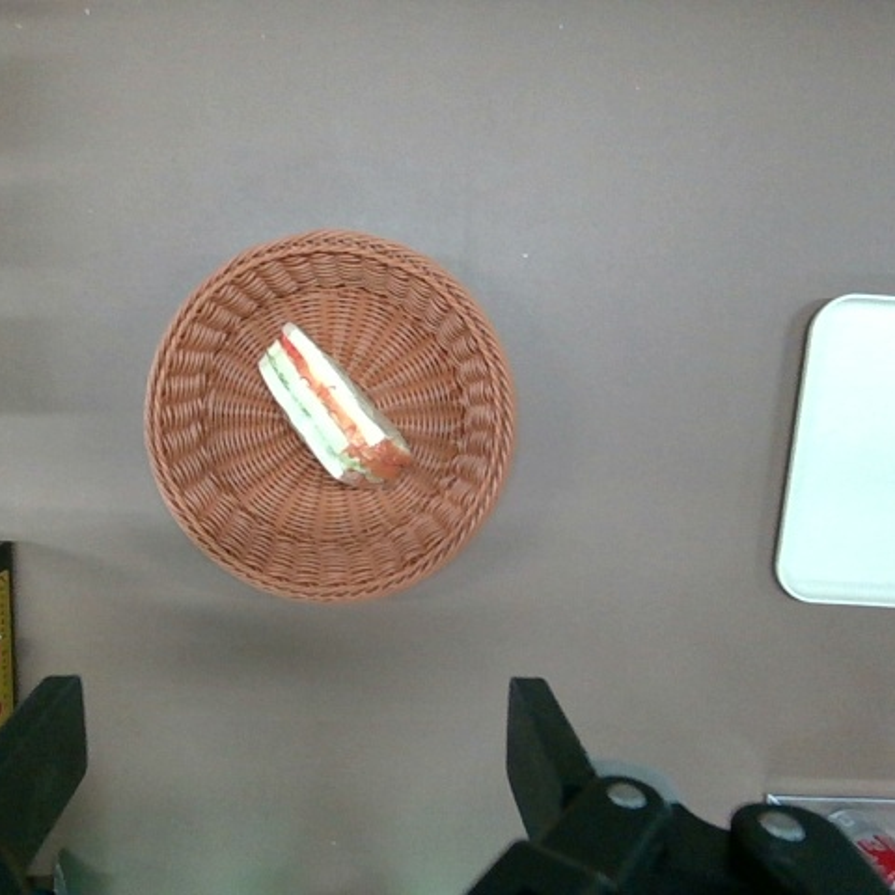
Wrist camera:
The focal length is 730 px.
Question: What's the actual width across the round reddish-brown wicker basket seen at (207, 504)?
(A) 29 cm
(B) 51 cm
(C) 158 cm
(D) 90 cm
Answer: A

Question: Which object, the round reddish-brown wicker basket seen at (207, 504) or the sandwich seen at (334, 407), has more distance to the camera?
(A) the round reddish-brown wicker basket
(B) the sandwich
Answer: A

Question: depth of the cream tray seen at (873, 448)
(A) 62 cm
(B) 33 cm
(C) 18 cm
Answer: A

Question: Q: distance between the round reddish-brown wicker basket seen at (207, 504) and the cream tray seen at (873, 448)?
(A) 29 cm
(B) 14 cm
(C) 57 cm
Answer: C

